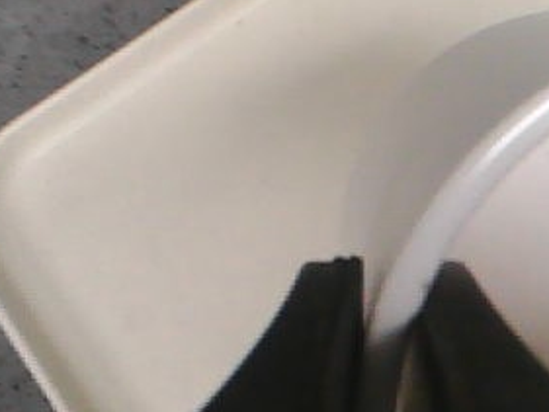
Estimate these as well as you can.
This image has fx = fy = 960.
Camera distance of the surface at (77,268)? -> Roughly 11.6 inches
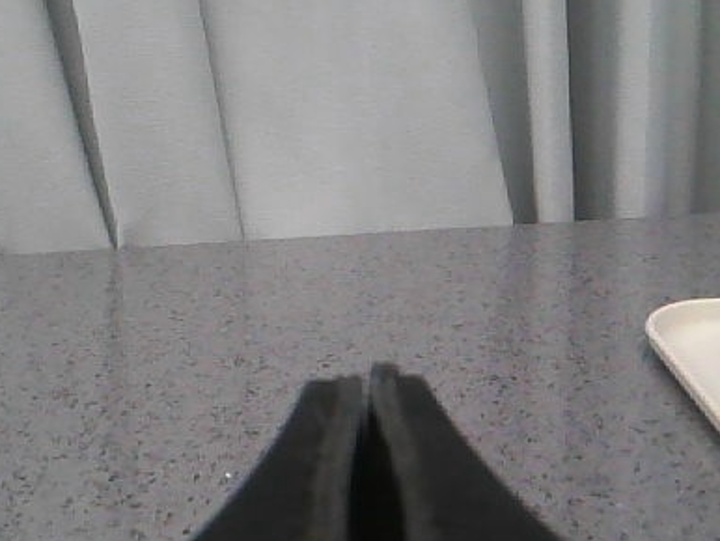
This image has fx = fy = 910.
Camera distance of the surface at (372,254)? -> Roughly 23.2 inches
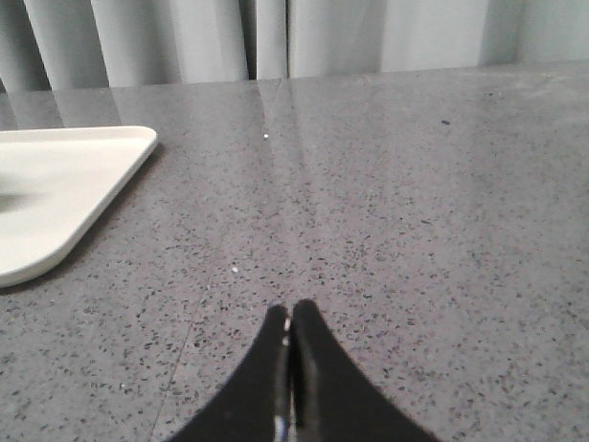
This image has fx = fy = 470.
Camera distance of the surface at (254,249)? -> Roughly 10.7 inches
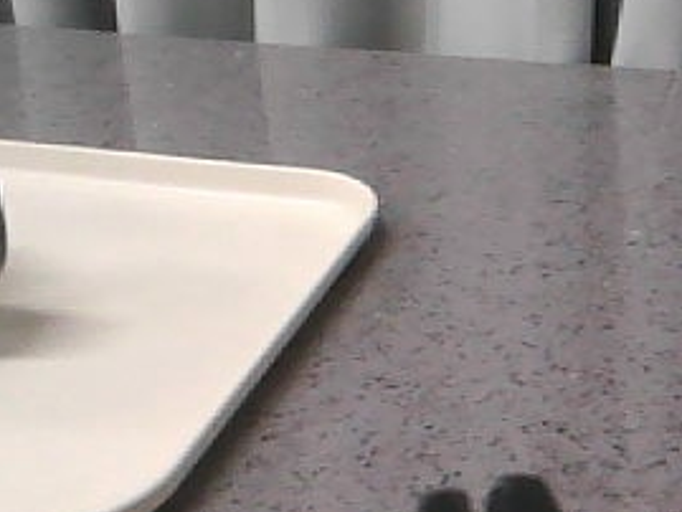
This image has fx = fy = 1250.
Camera distance of the surface at (432,313)? -> Roughly 15.7 inches
